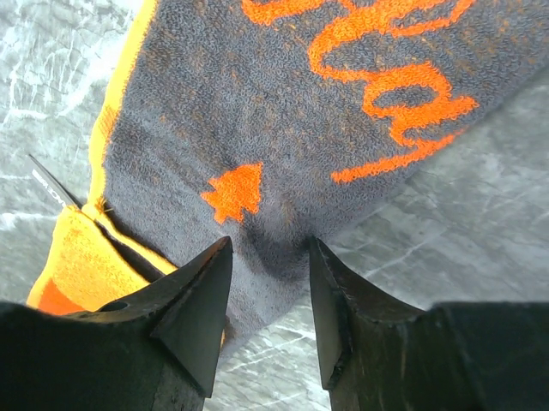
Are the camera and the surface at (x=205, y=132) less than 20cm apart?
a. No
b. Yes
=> b.
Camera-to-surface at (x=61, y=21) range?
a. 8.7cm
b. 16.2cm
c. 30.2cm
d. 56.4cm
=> b.
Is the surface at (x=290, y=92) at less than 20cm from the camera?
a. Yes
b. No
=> a.
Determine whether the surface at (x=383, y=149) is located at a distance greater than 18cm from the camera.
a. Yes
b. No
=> b.
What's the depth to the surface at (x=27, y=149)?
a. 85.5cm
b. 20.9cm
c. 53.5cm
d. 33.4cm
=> b.
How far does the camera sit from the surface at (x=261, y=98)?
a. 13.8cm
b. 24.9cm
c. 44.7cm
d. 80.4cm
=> a.
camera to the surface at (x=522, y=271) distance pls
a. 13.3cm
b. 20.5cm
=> a.
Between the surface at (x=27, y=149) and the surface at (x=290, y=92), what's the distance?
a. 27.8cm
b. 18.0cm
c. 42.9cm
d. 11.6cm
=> b.
